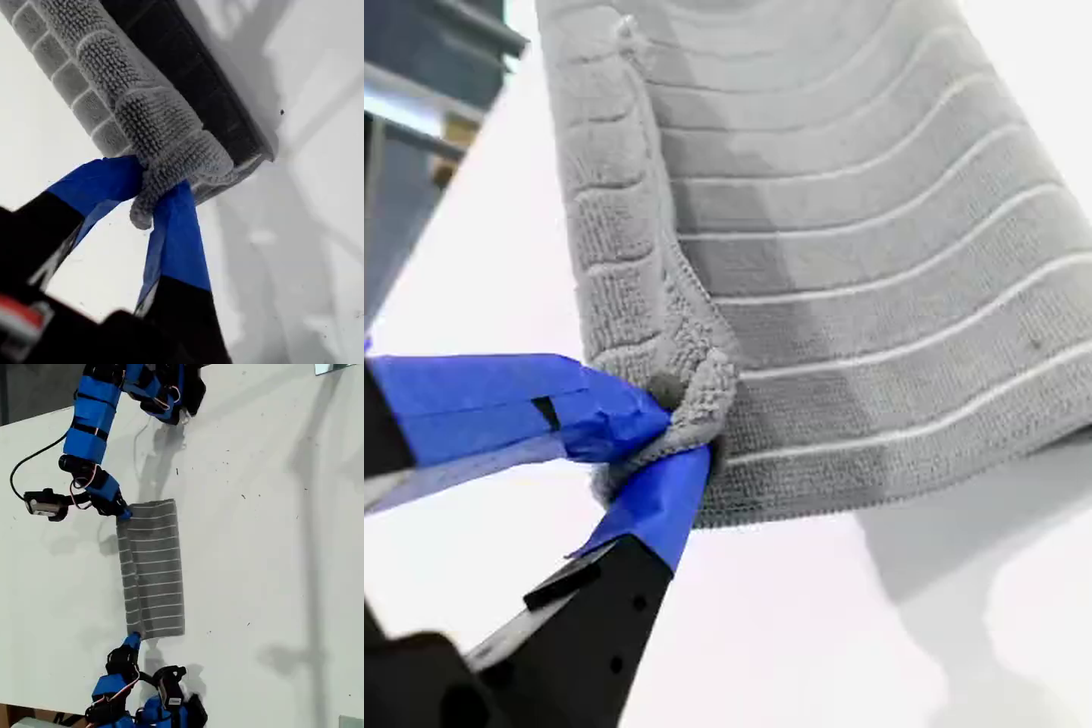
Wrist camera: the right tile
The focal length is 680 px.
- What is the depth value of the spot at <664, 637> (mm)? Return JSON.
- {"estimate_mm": 274}
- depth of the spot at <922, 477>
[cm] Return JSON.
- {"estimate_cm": 15.1}
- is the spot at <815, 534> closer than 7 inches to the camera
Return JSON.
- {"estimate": false}
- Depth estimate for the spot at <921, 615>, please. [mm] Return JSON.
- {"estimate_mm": 198}
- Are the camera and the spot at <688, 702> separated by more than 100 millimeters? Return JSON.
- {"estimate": true}
